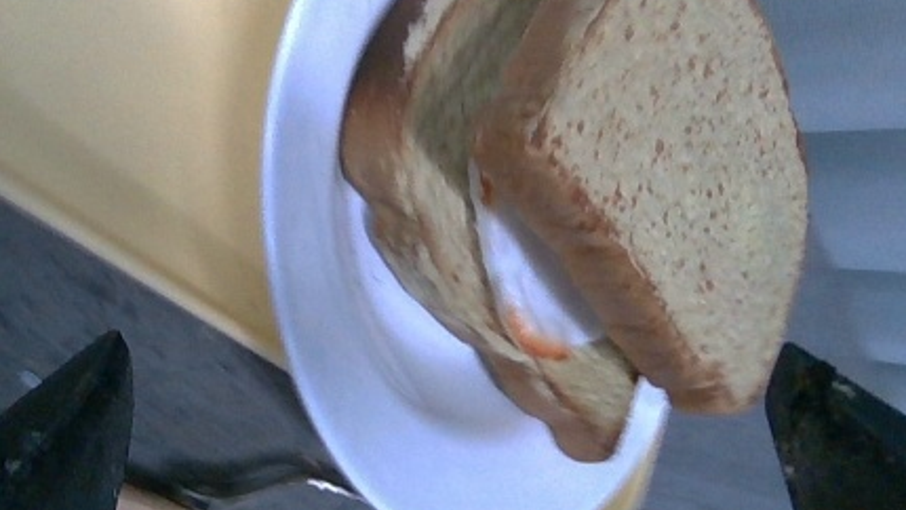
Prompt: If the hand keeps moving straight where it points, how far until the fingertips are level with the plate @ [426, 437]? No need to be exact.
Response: approximately 0.08 m

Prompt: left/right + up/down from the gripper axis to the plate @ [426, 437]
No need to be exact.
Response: right: 0.01 m; down: 0.09 m

